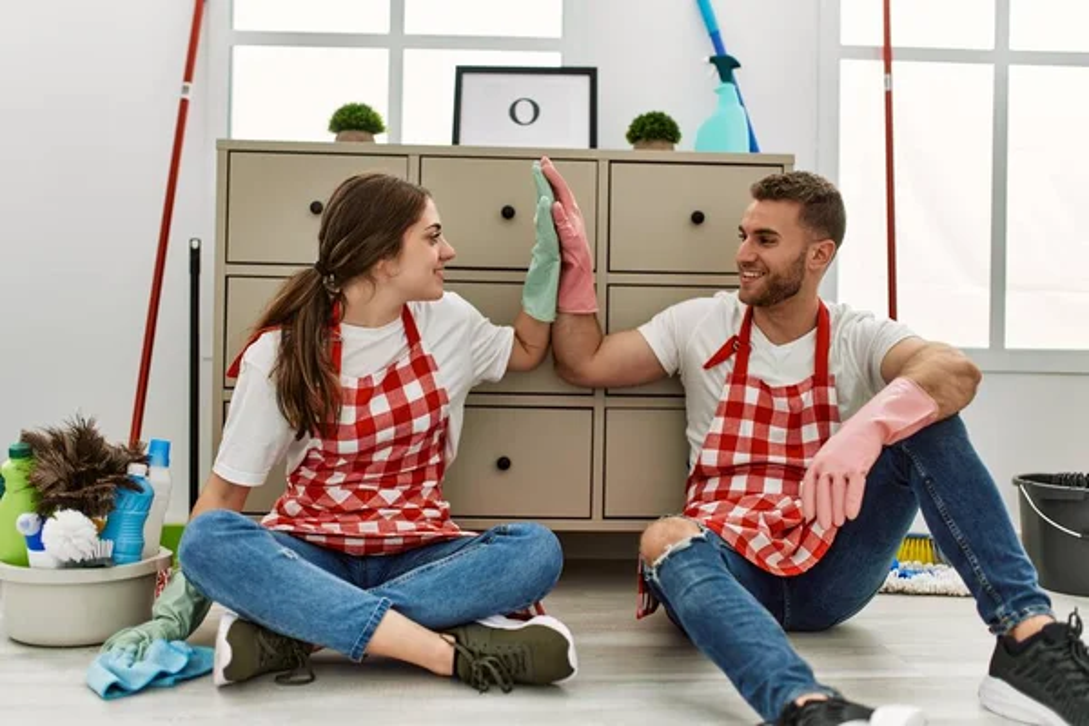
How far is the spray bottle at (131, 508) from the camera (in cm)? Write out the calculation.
Edge pixels: (136, 463), (118, 565)
True size parallel to the image plane ~ 17.4 cm
Apparent size = sqrt((136 - 118)**2 + (565 - 463)**2) = 104 px
Focal length ~ 1090 px
Depth = focal length * true size / apparent size = 1090 * 17.4 / 104 = 182.4 cm
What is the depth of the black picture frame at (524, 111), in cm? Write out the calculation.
Edge pixels: (453, 105), (597, 107)
True size parallel to the image plane ~ 35.0 cm
Apparent size = sqrt((597 - 453)**2 + (107 - 105)**2) = 144 px
Depth = focal length * true size / apparent size = 1090 * 35.0 / 144 = 264.9 cm
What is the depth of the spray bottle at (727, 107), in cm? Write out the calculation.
Edge pixels: (724, 54), (722, 152)
True size parallel to the image plane ~ 21.7 cm
Apparent size = sqrt((724 - 722)**2 + (152 - 54)**2) = 98 px
Depth = focal length * true size / apparent size = 1090 * 21.7 / 98 = 241.4 cm
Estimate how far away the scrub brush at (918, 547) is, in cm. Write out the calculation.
Edge pixels: (896, 558), (947, 562)
True size parallel to the image plane ~ 12.0 cm
Apparent size = sqrt((947 - 896)**2 + (562 - 558)**2) = 51 px
Depth = focal length * true size / apparent size = 1090 * 12.0 / 51 = 256.5 cm
